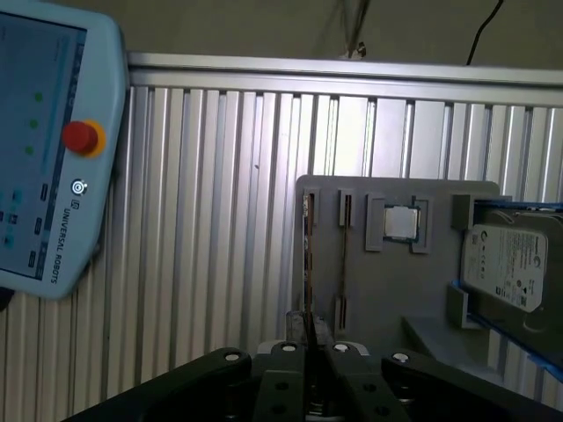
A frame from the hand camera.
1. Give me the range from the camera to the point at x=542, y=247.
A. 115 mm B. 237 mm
B
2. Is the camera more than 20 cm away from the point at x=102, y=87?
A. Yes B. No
A
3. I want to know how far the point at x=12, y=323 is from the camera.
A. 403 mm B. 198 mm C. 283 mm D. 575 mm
A
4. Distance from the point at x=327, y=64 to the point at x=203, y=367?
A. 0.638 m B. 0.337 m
B
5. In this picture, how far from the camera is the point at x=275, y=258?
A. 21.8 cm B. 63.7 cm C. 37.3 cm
C
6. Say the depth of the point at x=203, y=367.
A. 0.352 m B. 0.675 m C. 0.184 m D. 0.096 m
D
